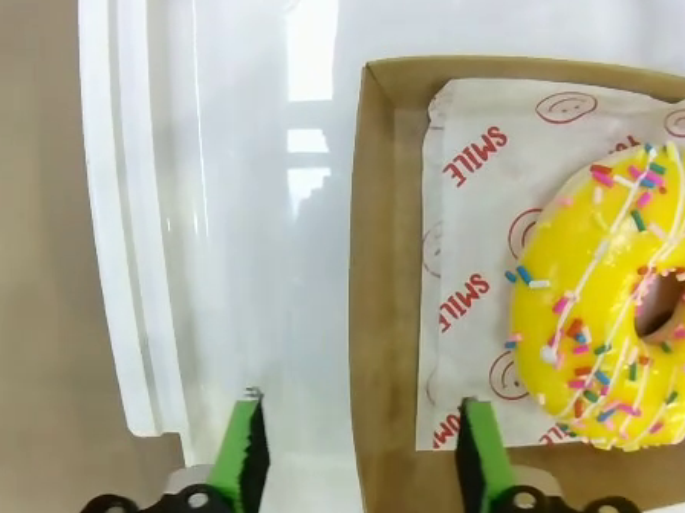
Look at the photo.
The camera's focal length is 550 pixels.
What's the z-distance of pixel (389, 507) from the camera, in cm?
15.6

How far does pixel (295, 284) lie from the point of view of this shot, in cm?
16.4

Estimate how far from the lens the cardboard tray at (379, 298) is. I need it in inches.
6.0

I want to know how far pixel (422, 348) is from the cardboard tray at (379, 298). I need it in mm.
26

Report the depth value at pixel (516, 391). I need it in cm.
17.1

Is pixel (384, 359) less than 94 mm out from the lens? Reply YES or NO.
NO

